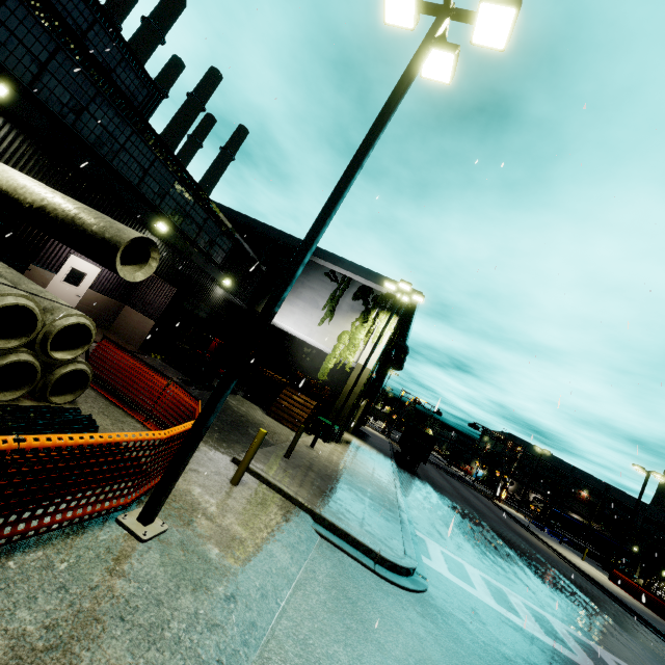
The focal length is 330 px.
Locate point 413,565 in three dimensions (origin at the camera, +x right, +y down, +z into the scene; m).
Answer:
(1.96, 5.67, 8.08)

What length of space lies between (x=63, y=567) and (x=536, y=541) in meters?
36.5

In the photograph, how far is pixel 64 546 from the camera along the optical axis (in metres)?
3.72

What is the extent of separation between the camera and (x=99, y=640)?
2.99m

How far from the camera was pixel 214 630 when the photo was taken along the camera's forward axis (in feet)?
12.2

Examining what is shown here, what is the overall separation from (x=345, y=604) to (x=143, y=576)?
3508mm

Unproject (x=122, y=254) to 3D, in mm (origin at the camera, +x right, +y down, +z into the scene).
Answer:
(-5035, -1877, 7957)

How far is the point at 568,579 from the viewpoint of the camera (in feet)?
64.6

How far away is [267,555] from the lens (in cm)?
562

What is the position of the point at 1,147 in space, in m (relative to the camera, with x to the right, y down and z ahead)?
(-8.51, -4.77, 8.55)

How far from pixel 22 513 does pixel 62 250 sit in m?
13.0

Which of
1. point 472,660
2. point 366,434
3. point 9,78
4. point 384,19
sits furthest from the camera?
point 366,434

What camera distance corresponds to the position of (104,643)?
9.80ft

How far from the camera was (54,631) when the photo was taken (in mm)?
2873

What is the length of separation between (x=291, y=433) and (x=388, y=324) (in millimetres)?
8024

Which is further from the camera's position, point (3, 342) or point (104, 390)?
point (104, 390)

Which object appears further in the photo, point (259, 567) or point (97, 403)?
point (97, 403)

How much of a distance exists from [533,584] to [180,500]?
1577 centimetres

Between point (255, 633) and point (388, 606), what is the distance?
3386 millimetres

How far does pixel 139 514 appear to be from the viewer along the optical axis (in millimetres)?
4625

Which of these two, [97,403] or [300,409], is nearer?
[97,403]

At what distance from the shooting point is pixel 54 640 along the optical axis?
2807mm

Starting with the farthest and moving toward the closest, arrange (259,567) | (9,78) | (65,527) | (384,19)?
(9,78) → (384,19) → (259,567) → (65,527)
